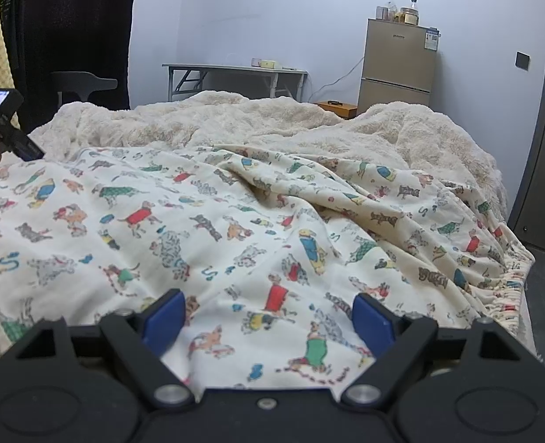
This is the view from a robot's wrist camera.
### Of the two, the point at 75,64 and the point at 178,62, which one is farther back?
the point at 178,62

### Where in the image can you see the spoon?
not found

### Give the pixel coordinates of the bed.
301,121

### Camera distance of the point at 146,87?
239 cm

